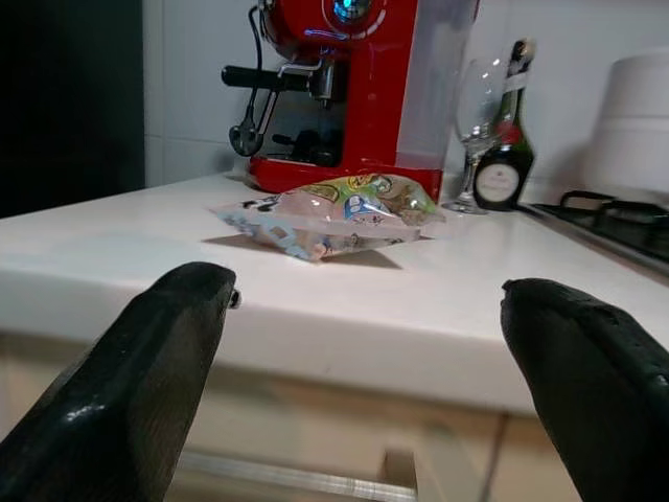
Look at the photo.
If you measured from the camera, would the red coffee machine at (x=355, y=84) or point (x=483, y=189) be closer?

The red coffee machine at (x=355, y=84)

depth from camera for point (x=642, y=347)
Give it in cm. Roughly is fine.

7 cm

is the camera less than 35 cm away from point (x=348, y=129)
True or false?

False

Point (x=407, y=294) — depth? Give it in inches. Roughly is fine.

9 in

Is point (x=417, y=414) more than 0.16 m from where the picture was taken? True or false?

True

